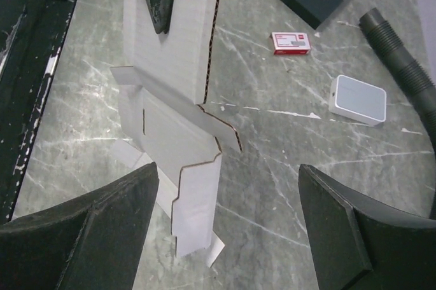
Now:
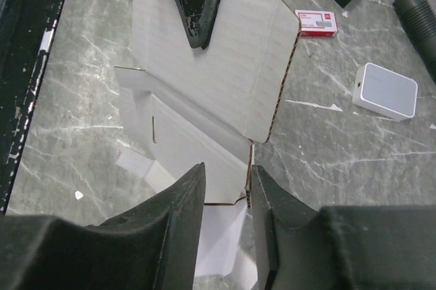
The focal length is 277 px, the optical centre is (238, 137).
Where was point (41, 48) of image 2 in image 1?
[46, 72]
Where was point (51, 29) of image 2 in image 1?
[56, 55]
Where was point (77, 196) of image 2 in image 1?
hidden
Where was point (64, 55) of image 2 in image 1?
[67, 77]
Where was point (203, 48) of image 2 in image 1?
moved
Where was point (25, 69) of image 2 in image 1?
[31, 90]
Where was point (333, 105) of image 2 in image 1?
[312, 114]
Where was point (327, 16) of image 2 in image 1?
[301, 37]
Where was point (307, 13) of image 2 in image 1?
[283, 35]
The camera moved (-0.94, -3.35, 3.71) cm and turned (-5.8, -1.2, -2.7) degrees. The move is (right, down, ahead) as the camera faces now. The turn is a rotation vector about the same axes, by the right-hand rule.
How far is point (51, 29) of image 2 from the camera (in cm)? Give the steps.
Match in image 1: (56, 55)
Lens distortion: small
Without the rotation = (56, 55) rotated by (5.8, 1.2, 2.7) degrees = (62, 16)
Disparity in y = 16 − 29 = -13 px
Pixels from centre = 16 − 137 = -121 px
Depth = (focal length × move down − pixels from centre × move ahead) ÷ disparity = (277 × (-3.35) − (-121) × 3.71) ÷ (-13) = (-927.95 − (-448.91)) ÷ (-13) = -479.04 ÷ (-13) = 36.8 cm
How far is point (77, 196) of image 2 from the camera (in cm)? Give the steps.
Match in image 1: hidden, so can't triangulate
Estimated depth ≈ 33.7 cm
